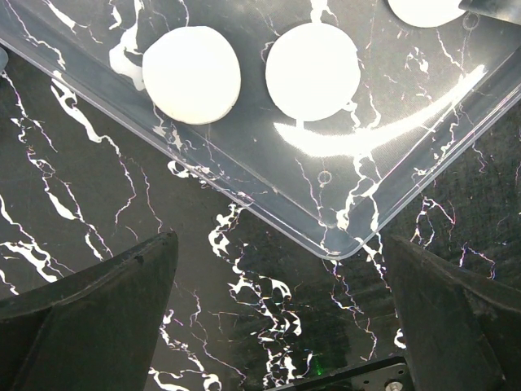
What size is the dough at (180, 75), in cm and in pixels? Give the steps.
Actual span ≈ 6.3 cm
Edge pixels: (142, 75), (240, 75)
Apparent span = 240 − 142 = 98 px
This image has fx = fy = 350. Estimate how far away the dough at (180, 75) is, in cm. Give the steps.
Distance from the camera = focal length × actual span ÷ apparent span = 350 × 6.3 ÷ 98 = 22.5 cm
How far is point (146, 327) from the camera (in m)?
0.12
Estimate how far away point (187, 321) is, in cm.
34.0
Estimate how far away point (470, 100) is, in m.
0.25
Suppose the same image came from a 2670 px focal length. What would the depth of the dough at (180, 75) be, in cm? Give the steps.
Distance from the camera = focal length × actual span ÷ apparent span = 2670 × 6.3 ÷ 98 = 171.6 cm
